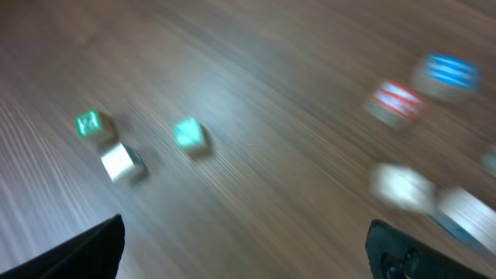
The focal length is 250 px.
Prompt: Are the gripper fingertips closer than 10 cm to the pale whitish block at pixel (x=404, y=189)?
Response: No

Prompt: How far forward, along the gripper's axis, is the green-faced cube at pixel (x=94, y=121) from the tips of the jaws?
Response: 8.3 in

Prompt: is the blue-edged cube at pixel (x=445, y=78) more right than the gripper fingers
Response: Yes

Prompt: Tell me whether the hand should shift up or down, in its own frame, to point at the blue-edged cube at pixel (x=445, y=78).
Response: Up

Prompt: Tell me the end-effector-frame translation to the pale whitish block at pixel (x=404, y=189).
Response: 5.9 in to the right / 2.8 in down / 4.9 in forward

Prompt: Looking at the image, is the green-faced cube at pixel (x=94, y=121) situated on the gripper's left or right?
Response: Left

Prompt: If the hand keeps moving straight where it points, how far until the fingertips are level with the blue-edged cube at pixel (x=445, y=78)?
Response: 7.5 in

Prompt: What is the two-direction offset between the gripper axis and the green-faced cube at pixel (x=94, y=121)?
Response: 7.3 in to the left / 1.4 in down

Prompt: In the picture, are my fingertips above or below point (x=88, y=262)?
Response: Above

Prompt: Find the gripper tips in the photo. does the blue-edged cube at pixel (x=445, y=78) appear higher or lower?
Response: Higher

